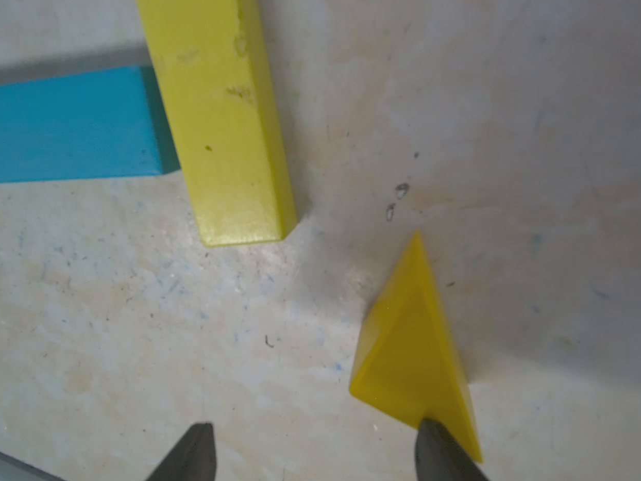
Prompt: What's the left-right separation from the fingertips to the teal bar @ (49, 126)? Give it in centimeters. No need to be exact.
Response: 8 left

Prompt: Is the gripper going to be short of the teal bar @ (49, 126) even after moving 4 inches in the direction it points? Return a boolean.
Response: false

